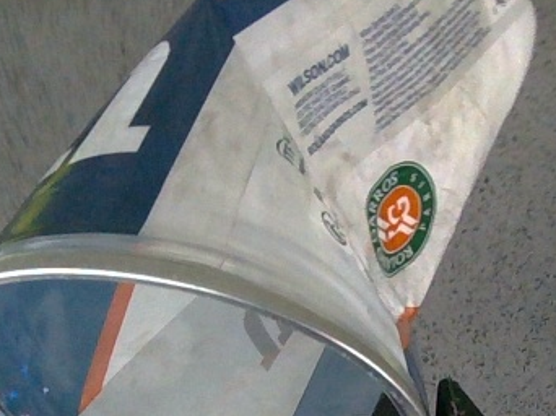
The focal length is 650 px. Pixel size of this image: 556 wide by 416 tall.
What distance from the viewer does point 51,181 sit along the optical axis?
0.302 feet

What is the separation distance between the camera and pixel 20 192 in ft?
0.985

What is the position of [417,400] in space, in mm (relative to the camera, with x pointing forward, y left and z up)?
(81, -18, -25)

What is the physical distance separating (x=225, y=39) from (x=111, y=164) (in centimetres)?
3.3

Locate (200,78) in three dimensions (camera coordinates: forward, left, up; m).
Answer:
(0.101, 0.011, 0.019)

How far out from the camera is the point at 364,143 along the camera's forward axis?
0.118 metres

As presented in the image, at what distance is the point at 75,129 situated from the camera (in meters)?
0.308

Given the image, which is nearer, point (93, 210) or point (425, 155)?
point (93, 210)

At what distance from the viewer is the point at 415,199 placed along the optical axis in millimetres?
126

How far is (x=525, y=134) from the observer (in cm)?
32.3

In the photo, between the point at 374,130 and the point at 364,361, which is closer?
the point at 364,361

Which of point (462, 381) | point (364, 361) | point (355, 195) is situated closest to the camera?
point (364, 361)

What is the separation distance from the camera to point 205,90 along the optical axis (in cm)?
9.9

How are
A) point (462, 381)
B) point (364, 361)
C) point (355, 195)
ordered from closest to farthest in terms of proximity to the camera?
point (364, 361) → point (355, 195) → point (462, 381)

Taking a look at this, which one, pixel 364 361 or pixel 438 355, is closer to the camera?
pixel 364 361

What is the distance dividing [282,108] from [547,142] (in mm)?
258

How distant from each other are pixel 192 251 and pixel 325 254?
2.0cm

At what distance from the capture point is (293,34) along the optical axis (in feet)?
0.385

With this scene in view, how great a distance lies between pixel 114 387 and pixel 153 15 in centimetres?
23.0

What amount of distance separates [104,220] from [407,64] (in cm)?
7.9

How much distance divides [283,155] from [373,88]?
0.035 metres

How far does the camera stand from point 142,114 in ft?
0.313

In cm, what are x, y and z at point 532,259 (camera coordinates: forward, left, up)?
(31.4, -12.8, -2.5)
